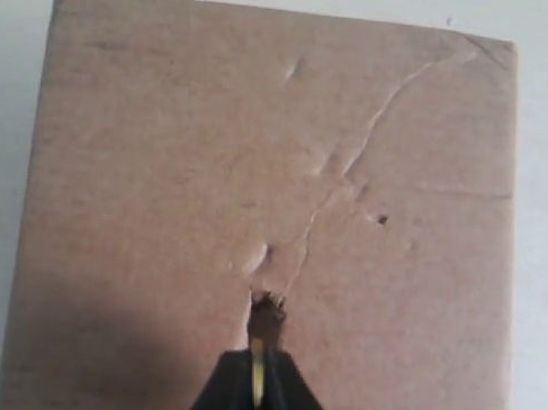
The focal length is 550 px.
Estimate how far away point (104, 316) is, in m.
0.14
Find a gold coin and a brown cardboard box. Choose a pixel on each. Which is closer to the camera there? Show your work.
Gold coin: at (258, 382), depth ≈ 10.1 cm
Brown cardboard box: at (236, 169), depth ≈ 15.0 cm
Comparison: 10.1 < 15.0
Answer: gold coin
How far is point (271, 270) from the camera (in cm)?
14.8
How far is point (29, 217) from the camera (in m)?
0.14
